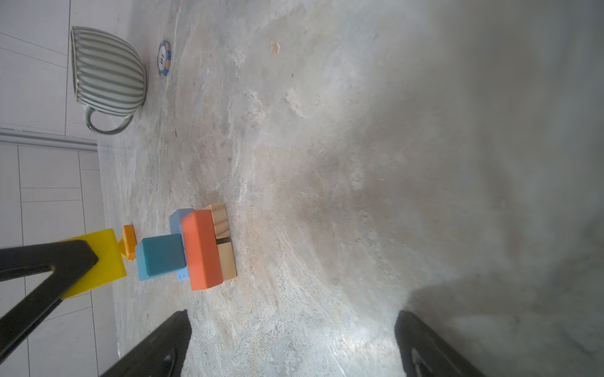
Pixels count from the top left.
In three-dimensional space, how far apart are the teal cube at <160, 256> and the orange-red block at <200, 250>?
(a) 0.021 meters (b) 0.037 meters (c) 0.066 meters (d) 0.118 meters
b
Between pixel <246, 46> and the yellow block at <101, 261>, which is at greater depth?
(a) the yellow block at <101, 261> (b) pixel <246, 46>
b
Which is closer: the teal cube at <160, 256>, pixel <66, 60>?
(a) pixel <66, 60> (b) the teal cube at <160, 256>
b
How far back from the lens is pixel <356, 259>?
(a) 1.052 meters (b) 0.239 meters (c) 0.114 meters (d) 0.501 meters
c
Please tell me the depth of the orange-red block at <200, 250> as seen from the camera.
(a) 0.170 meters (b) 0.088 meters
a
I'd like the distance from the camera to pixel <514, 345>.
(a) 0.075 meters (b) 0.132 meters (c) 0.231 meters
a
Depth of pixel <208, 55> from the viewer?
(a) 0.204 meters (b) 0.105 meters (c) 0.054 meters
a
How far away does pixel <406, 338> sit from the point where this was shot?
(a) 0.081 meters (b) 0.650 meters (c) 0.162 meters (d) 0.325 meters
a
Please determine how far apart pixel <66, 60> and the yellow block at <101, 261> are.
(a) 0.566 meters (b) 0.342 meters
a
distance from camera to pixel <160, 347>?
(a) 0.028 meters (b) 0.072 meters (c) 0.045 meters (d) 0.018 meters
b
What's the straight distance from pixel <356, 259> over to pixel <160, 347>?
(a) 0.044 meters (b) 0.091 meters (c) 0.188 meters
b
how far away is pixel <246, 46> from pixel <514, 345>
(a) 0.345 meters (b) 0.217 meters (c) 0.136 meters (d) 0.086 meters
b
